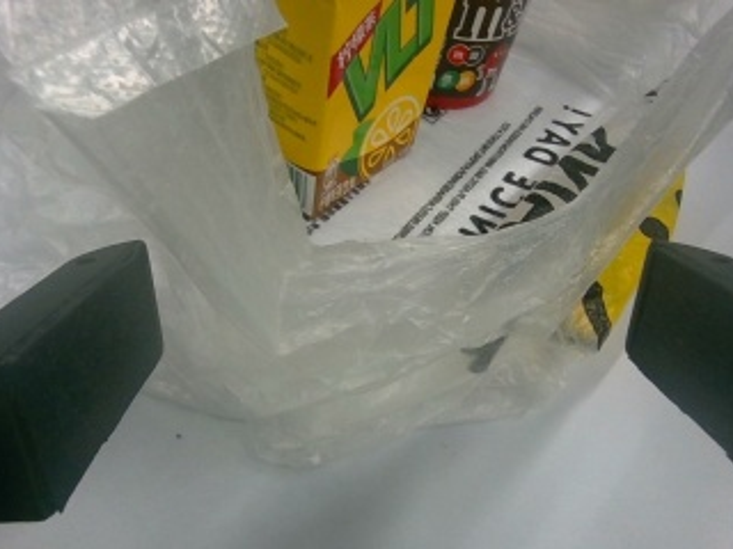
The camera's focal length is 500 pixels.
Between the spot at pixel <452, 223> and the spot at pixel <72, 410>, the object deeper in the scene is the spot at pixel <452, 223>.
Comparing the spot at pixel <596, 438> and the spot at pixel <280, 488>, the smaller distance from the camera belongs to the spot at pixel <280, 488>.
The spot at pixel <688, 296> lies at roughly 8 centimetres from the camera.
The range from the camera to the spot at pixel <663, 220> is 17 centimetres.
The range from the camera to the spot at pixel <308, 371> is 13 centimetres.
